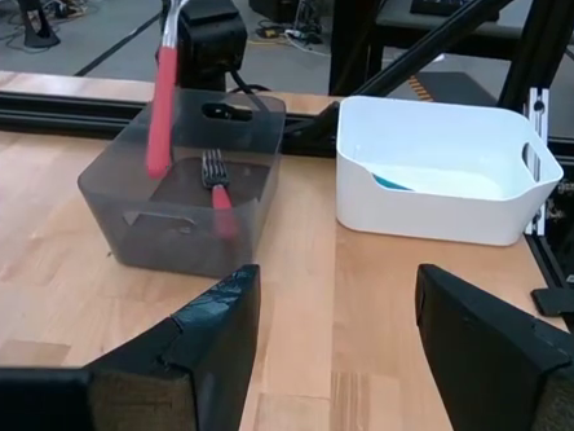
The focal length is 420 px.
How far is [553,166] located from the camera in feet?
1.201

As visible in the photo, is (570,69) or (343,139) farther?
(570,69)

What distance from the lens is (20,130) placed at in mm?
536

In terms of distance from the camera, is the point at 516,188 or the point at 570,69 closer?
the point at 516,188

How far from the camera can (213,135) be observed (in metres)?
0.476

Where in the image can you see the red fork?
(160,89)

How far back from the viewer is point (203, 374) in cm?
6.5

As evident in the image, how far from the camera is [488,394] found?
7.2cm

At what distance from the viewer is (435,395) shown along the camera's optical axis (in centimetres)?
27.8

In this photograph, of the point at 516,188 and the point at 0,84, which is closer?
the point at 516,188

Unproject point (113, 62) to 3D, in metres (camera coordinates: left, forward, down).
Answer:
(1.235, 2.993, -1.085)

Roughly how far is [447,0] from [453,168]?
18.56 inches

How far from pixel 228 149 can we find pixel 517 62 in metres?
0.322

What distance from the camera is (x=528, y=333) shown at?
0.067 metres

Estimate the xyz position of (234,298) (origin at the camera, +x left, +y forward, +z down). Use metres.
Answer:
(0.010, 0.085, 0.017)

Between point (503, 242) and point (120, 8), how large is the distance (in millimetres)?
4679

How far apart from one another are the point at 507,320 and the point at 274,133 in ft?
1.323

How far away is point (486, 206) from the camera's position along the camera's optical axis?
0.362 meters
